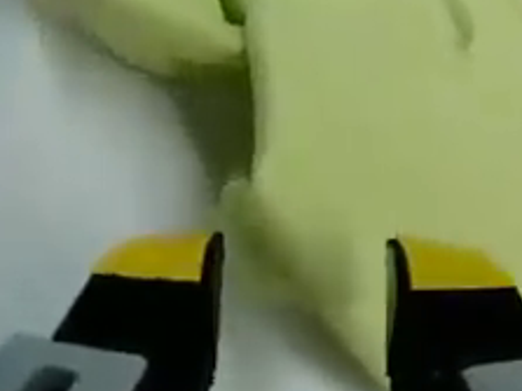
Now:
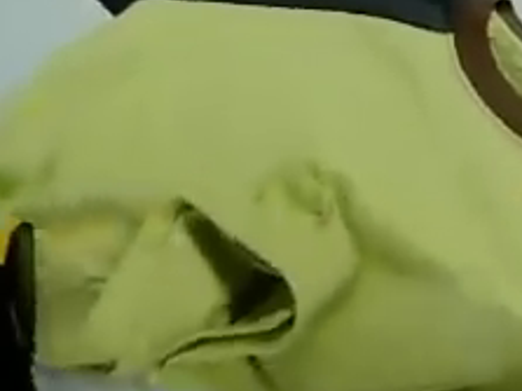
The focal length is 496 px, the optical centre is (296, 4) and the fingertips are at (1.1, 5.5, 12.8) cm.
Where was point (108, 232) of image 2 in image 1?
[311, 39]
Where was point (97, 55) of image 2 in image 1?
out of view
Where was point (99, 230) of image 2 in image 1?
[304, 37]
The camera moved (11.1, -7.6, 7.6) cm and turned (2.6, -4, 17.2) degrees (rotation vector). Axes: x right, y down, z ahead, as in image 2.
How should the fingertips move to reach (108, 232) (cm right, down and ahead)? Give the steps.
Same point in image 1: (311, 39)
Lens distortion: too large to triangulate
Estimated depth ≈ 15.7 cm
Right of the camera ≈ -6.8 cm
Down from the camera ≈ 8.3 cm
From the fingertips = (right, down, depth) - fingertips = (-6.8, 8.3, 15.7) - (1.1, 5.5, 12.8) = (-7.9, 2.8, 2.9) cm
Between the fingers? no
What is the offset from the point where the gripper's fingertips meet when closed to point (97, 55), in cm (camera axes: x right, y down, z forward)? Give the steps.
Same point in image 1: out of view, so can't triangulate
Estimated depth ≈ 22.9 cm
Right of the camera ≈ -9.8 cm
Down from the camera ≈ 2.5 cm
From the fingertips = (right, down, depth) - fingertips = (-9.8, 2.5, 22.9) - (1.1, 5.5, 12.8) = (-10.9, -3.0, 10.1) cm
Between the fingers? no
